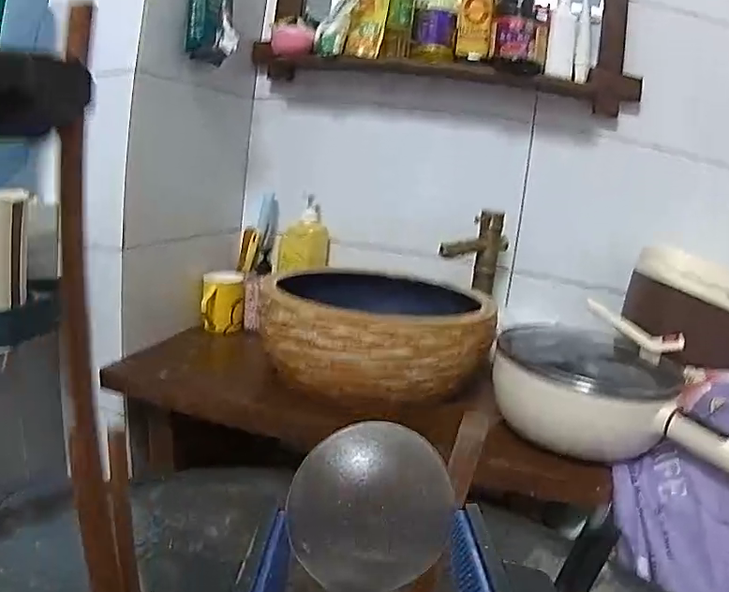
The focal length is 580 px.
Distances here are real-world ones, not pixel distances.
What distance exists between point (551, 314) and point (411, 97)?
51.5 cm

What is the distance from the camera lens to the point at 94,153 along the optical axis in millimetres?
879

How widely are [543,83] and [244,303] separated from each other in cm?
70.9

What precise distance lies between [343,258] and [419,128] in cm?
31.3

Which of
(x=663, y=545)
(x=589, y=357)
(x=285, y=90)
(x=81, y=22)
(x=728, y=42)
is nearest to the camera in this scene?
(x=81, y=22)

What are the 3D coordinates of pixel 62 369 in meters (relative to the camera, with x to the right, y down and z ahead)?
(-0.579, 0.126, 0.992)

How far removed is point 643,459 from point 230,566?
55.1 centimetres

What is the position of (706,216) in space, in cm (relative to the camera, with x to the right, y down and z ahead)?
(66.7, -17.5, 98.4)

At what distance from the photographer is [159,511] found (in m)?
0.517

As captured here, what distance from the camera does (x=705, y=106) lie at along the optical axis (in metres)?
0.949

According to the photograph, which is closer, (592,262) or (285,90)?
(592,262)

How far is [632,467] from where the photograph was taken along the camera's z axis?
2.261 feet

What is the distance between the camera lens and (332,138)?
118.1 cm

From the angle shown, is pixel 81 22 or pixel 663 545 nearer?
pixel 81 22

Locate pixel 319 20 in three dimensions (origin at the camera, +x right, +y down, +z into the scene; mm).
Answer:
(-98, -605, 1154)

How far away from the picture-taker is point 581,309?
1.090 m

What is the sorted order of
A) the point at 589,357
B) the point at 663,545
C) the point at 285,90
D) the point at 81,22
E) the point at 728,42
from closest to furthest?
1. the point at 81,22
2. the point at 663,545
3. the point at 589,357
4. the point at 728,42
5. the point at 285,90

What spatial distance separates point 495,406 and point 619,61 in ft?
2.265

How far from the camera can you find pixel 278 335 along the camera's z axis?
83.0 centimetres

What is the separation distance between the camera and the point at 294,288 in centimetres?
100.5

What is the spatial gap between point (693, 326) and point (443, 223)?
52.9cm

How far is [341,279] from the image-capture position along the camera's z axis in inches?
42.66
